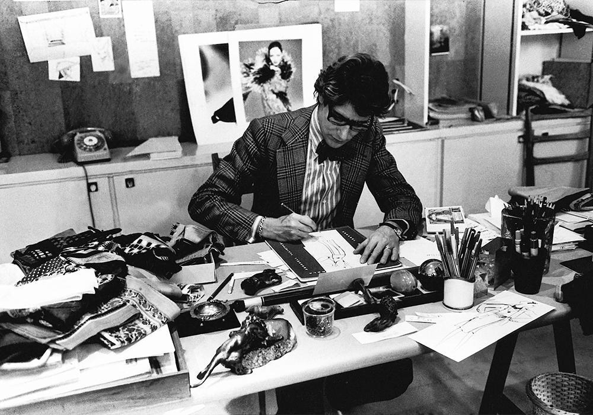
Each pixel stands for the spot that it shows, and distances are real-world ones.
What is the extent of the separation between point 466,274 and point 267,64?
2.31m

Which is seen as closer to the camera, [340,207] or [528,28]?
[340,207]

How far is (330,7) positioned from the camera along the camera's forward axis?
3598 mm

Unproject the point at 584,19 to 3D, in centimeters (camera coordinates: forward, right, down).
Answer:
(358, 188, -123)

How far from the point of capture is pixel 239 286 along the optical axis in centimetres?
170

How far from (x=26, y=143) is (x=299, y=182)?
201 cm

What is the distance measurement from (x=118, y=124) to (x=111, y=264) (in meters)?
2.21

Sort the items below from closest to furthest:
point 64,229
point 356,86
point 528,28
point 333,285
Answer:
point 333,285
point 356,86
point 64,229
point 528,28

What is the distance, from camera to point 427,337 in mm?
1391

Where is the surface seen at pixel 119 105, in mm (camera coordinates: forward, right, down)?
(3428, -1107, -640)

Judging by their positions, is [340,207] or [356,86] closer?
[356,86]

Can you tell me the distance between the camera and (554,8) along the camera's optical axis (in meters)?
3.68

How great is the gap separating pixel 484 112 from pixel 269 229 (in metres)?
2.30

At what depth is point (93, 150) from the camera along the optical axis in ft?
10.1

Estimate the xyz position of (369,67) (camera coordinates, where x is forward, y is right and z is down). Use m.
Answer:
(1.97, 0.26, -0.50)

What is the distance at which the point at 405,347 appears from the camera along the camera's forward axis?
1.35 meters

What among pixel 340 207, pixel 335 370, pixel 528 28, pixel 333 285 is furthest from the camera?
pixel 528 28

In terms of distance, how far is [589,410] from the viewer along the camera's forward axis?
1.73 m

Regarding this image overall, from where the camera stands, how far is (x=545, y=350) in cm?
272

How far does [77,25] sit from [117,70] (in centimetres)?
33

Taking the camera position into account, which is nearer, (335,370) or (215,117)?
(335,370)

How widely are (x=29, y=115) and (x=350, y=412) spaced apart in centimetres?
253

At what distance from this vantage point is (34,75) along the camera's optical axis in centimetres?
327
